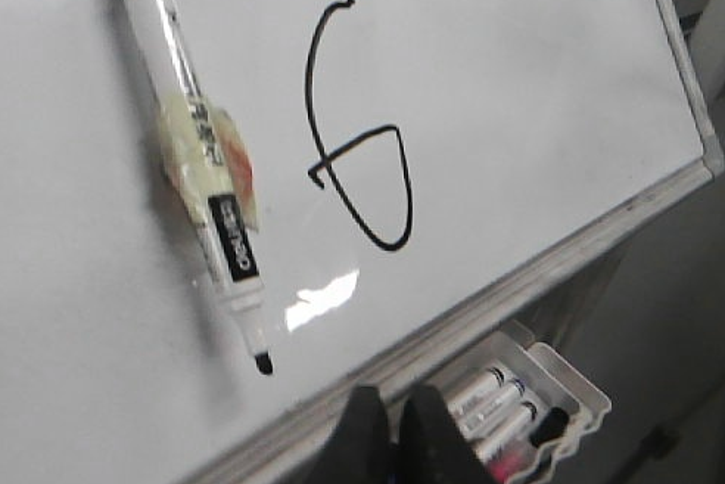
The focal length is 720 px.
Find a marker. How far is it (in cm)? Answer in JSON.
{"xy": [195, 161], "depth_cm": 23.5}
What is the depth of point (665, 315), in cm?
180.8
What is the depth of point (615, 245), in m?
0.43
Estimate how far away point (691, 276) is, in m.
1.98
